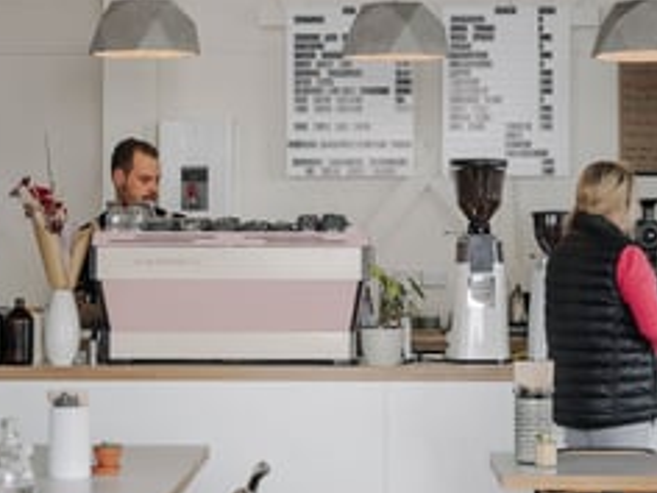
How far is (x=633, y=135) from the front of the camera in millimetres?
9729

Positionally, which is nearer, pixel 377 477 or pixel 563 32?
pixel 377 477

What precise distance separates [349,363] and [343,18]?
11.3 feet

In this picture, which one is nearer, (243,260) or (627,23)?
(243,260)

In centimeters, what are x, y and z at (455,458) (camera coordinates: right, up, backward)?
(46, -76, -668)

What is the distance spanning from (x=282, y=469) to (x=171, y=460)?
140 centimetres

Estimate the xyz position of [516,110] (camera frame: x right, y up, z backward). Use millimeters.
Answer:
(996, 722, -9696)

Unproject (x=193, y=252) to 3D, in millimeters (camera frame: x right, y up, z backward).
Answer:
(-472, -18, -6495)

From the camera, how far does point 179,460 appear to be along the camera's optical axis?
5.35 metres

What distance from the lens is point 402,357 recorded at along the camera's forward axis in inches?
267

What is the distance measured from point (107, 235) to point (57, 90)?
140 inches

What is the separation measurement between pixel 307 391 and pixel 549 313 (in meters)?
1.09

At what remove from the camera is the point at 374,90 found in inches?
383

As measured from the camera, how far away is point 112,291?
662 cm

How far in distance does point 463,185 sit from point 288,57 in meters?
3.14

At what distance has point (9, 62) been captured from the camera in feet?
32.6

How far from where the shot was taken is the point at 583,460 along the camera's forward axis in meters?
5.41

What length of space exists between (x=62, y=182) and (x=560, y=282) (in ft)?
15.1

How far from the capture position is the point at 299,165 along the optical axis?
32.1ft

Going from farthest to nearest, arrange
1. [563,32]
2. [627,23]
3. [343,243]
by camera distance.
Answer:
[563,32]
[627,23]
[343,243]

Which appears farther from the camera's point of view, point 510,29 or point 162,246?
point 510,29

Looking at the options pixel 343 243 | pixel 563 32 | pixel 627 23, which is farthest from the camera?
pixel 563 32

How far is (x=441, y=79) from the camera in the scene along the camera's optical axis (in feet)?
32.1
